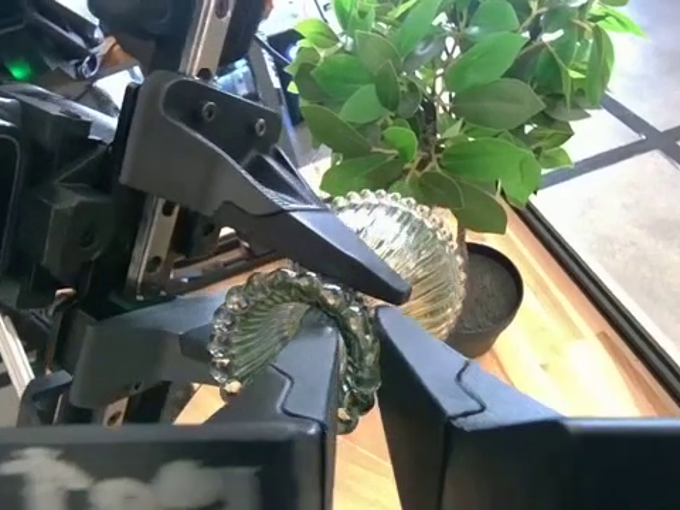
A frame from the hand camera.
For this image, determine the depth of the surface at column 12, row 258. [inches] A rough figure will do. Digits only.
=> 5
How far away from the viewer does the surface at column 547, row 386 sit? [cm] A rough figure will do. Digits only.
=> 53
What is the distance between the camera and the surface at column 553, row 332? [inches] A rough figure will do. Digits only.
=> 22
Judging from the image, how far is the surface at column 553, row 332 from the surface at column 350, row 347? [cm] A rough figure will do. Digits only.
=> 54
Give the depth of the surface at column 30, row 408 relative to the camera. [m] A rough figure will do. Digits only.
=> 0.14
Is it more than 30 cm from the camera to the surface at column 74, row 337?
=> no
